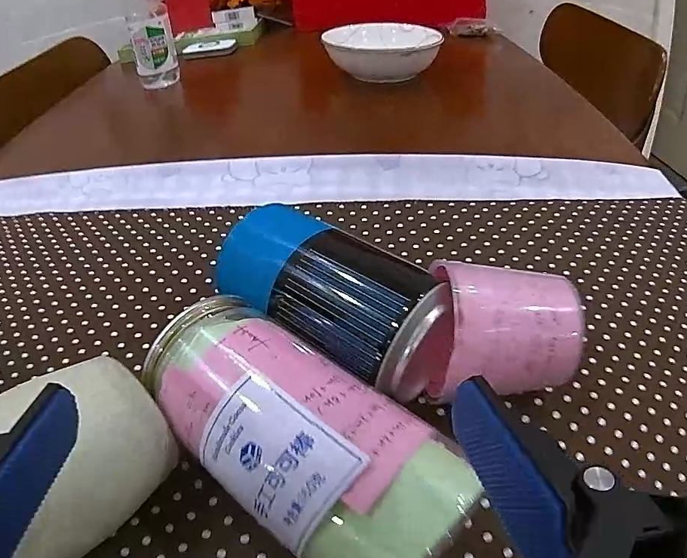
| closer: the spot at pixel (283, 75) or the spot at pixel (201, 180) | the spot at pixel (201, 180) |
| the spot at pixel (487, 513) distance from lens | 18 centimetres |
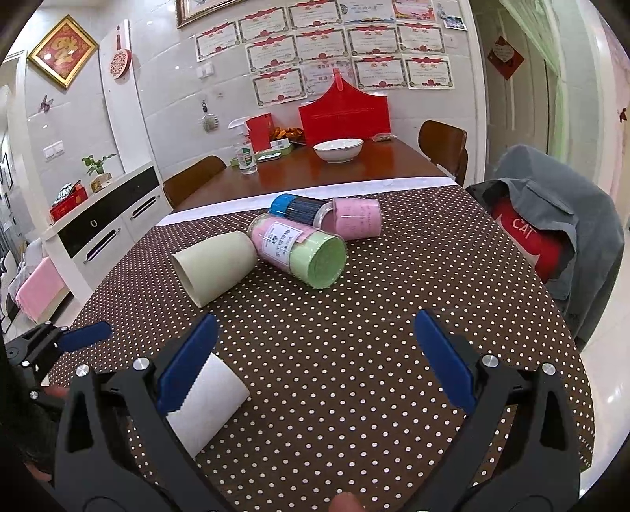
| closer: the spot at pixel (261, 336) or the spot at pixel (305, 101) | the spot at pixel (261, 336) |
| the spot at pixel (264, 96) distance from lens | 113 centimetres |
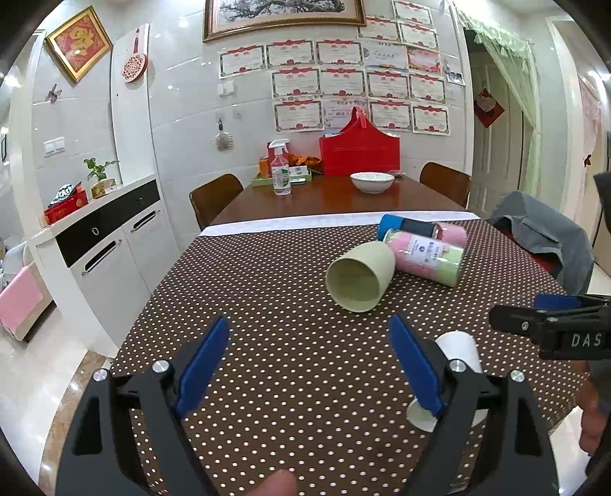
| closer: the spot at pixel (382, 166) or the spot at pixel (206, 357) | the spot at pixel (206, 357) |
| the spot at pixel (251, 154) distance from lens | 126 centimetres |
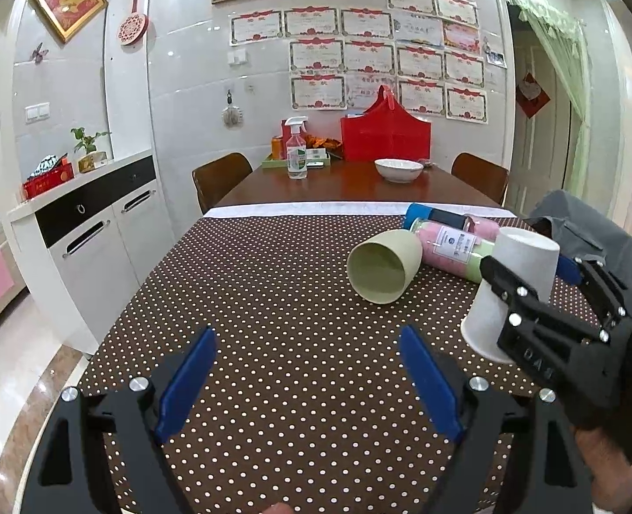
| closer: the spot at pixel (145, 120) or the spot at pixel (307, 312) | the spot at pixel (307, 312) |
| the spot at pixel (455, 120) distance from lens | 120 centimetres |
